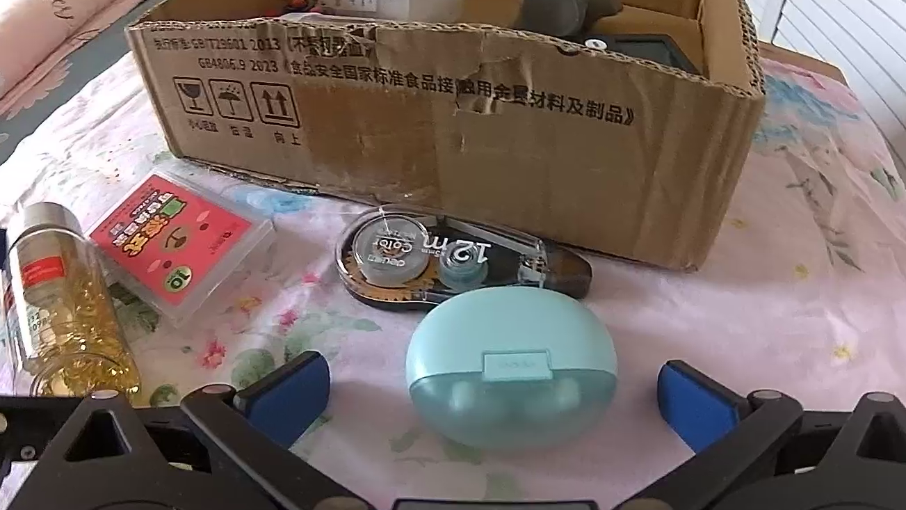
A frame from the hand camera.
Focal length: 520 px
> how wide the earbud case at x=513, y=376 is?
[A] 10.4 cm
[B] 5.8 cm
B
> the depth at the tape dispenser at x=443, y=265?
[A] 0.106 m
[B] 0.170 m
B
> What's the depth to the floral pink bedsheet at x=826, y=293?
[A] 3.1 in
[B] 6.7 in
B
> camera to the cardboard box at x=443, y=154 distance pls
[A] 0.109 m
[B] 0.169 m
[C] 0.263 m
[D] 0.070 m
B
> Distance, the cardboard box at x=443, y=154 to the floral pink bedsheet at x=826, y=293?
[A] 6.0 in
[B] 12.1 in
A
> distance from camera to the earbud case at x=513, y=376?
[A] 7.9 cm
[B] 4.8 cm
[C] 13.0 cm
C
